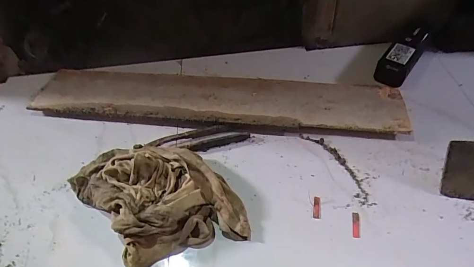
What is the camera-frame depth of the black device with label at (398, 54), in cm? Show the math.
Opposite edges: (422, 27), (384, 84)
Real size across the line of sight ~ 14.8 cm
Size in the image = sqrt((422 - 384)**2 + (84 - 27)**2) = 69 px
Focal length ~ 320 px
Depth = focal length * real size / size in the image = 320 * 14.8 / 69 = 68.6 cm
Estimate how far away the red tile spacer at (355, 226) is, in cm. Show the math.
Opposite edges: (355, 212), (356, 238)
Real size across the line of sight ~ 4.1 cm
Size in the image = sqrt((356 - 355)**2 + (238 - 212)**2) = 26 px
Depth = focal length * real size / size in the image = 320 * 4.1 / 26 = 50.5 cm
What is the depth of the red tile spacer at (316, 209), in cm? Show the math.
Opposite edges: (317, 196), (316, 218)
Real size across the line of sight ~ 3.7 cm
Size in the image = sqrt((317 - 316)**2 + (218 - 196)**2) = 22 px
Depth = focal length * real size / size in the image = 320 * 3.7 / 22 = 53.8 cm
